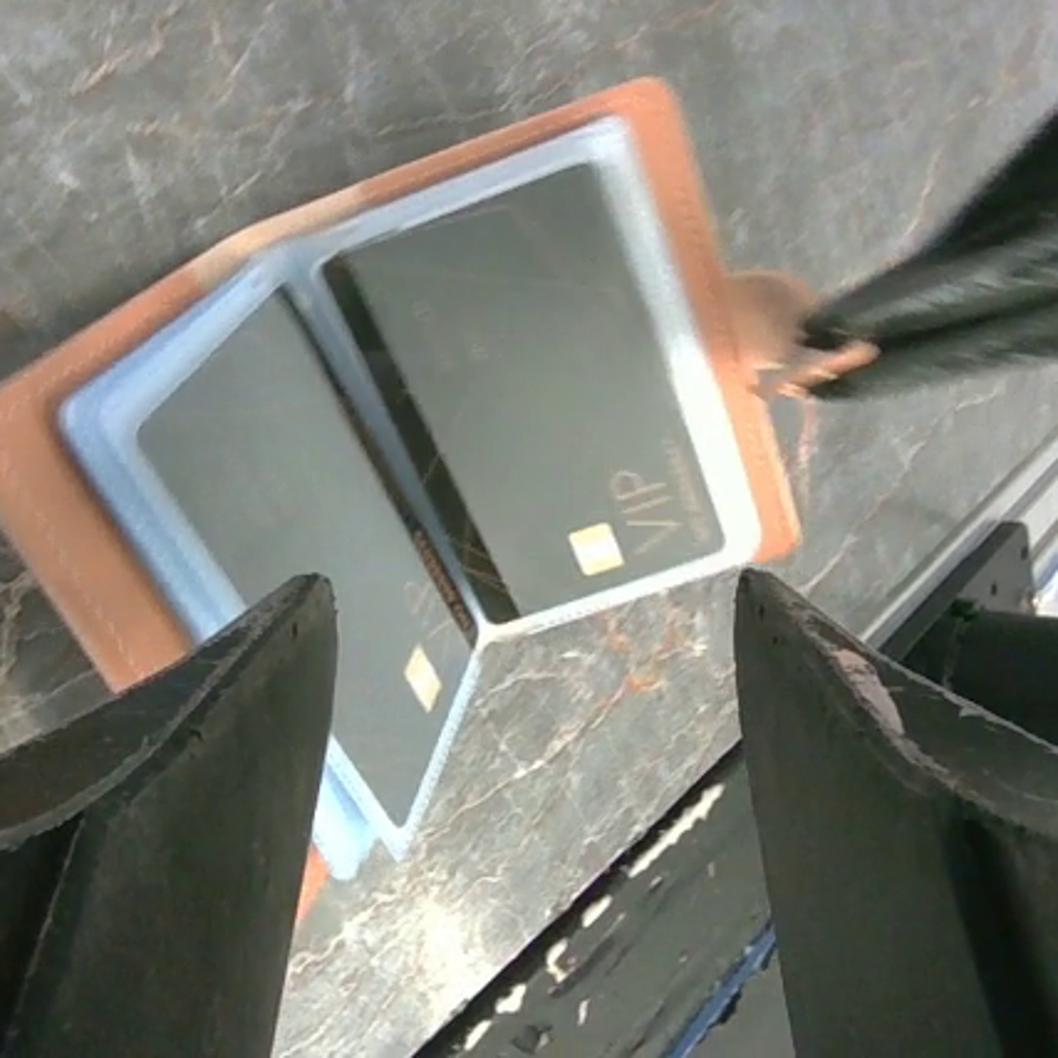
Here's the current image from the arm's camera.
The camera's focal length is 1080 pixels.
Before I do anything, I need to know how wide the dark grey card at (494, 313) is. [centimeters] 5.1 centimeters
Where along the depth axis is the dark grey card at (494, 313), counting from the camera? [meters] 0.198 meters
